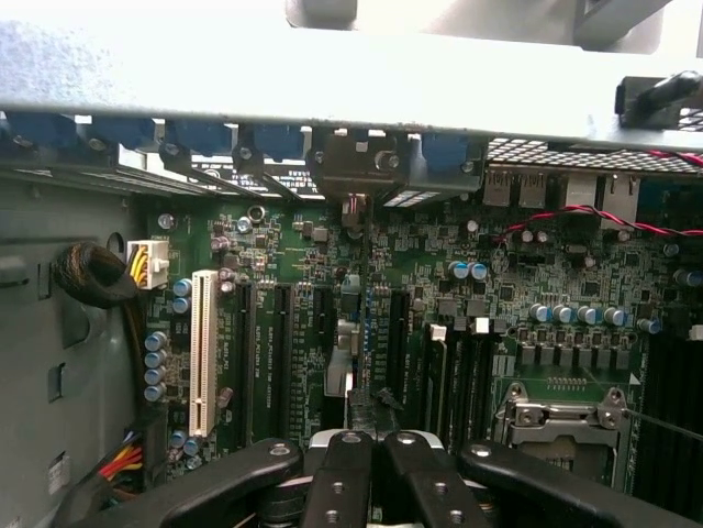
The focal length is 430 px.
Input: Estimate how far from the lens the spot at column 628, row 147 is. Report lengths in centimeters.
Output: 8.2
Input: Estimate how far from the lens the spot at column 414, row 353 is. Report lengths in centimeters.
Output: 23.4
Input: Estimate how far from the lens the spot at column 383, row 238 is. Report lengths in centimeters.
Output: 23.0
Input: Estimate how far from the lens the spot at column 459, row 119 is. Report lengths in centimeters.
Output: 7.8
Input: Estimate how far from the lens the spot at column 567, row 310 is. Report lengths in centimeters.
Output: 22.8
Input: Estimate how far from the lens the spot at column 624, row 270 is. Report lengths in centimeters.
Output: 23.2
